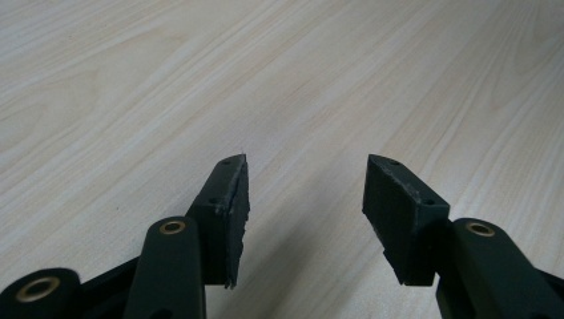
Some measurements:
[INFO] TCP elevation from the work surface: 1.1 inches
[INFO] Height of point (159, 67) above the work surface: 0.0 inches
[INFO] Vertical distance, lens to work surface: 5.3 inches
